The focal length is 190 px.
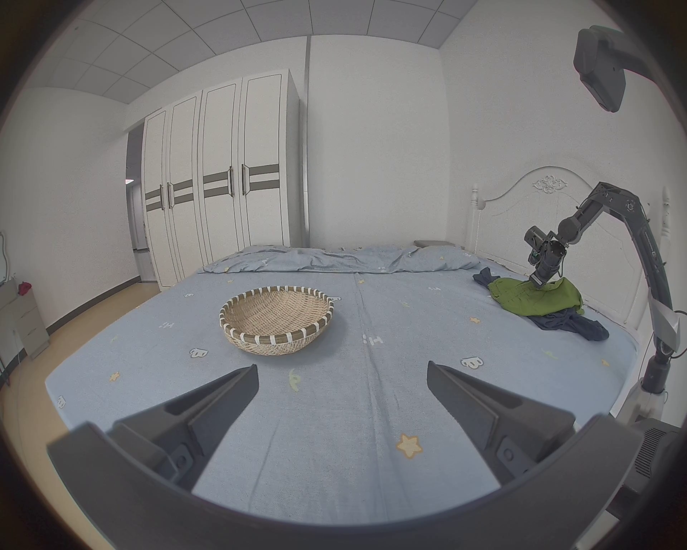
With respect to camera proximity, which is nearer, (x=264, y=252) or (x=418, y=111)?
(x=264, y=252)

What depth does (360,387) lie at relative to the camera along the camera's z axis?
0.293 m

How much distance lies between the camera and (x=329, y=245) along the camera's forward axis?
6.252ft

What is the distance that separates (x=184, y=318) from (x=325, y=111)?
6.833 feet

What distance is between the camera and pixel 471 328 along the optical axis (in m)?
0.438

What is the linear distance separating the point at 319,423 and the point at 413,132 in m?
2.315

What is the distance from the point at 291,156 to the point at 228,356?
154.0 centimetres

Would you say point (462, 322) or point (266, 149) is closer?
point (462, 322)

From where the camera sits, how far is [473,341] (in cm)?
38.5

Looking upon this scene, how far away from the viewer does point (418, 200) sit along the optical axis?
5.971 feet

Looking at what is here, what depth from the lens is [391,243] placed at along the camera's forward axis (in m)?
1.930

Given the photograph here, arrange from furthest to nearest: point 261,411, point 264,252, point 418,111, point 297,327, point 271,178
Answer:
point 418,111 → point 271,178 → point 264,252 → point 297,327 → point 261,411

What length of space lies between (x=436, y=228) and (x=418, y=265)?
1279 millimetres

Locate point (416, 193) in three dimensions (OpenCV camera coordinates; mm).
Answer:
(777, -873, 1796)

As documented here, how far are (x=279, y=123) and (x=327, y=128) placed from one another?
0.653 m

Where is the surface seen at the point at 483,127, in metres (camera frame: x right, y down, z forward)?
(1.139, -1.198, 1.020)

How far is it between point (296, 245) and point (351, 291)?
3.534ft

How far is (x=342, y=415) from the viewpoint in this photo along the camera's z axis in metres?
0.241

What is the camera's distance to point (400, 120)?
1.534 meters

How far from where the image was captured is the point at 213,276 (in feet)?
2.799

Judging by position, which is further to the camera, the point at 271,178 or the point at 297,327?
the point at 271,178

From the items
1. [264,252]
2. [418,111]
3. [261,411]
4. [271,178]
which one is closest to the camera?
[261,411]

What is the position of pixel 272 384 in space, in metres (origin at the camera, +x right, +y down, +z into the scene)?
(-0.127, 0.195, 0.291)
